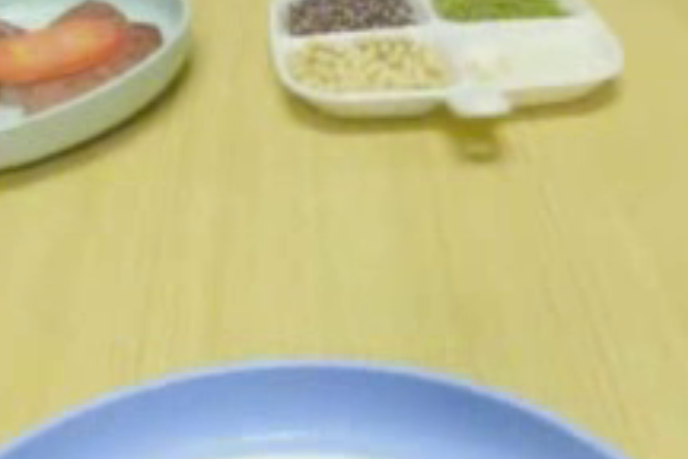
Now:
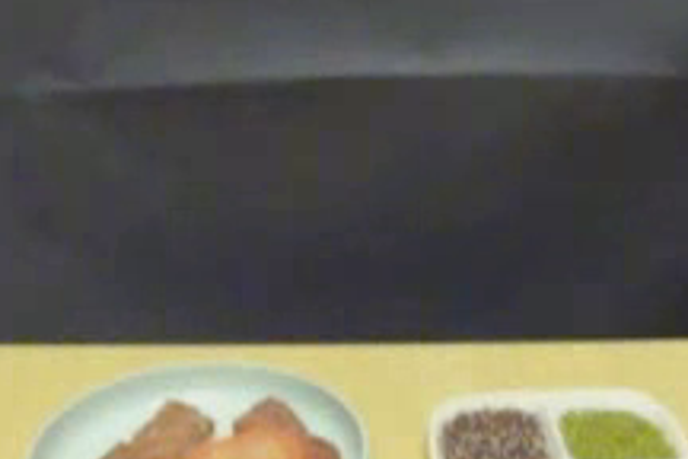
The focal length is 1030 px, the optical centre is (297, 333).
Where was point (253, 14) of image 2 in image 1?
out of view
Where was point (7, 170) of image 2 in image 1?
out of view
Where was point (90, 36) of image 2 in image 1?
out of view
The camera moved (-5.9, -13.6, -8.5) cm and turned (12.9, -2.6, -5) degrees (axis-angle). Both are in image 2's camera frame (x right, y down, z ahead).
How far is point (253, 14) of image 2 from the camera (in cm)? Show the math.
In image 1: out of view, so can't triangulate
Depth by eye ≈ 76.7 cm
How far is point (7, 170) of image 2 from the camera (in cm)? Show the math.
In image 1: out of view, so can't triangulate
Depth by eye ≈ 81.6 cm
